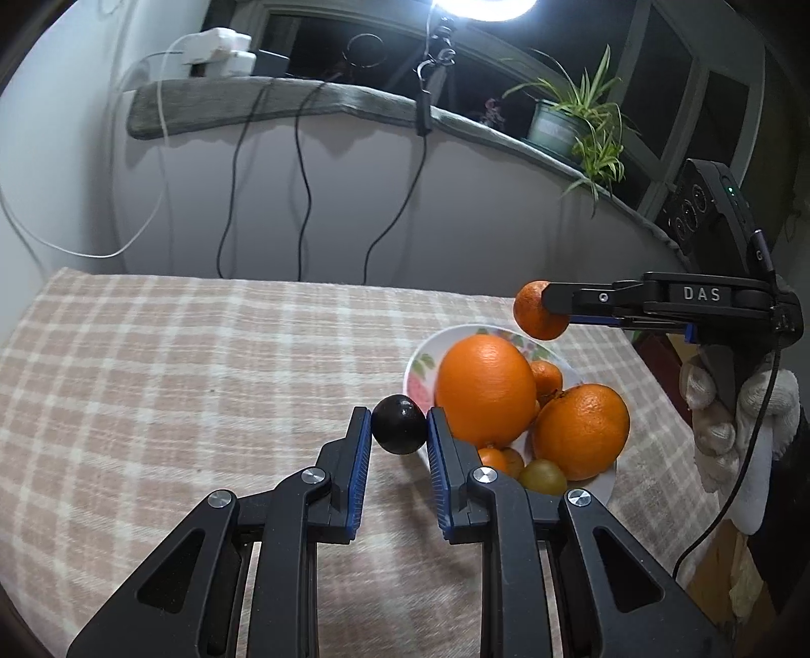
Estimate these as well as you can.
The width of the dark plum located at (399, 424) is 0.02 metres.
Of the dark plum located at (399, 424) and the checked tablecloth located at (177, 365), the one nearer the lens is the dark plum.
Ranking the potted plant located at (567, 122) and the floral plate located at (423, 365) by depth, the farther comes out as the potted plant.
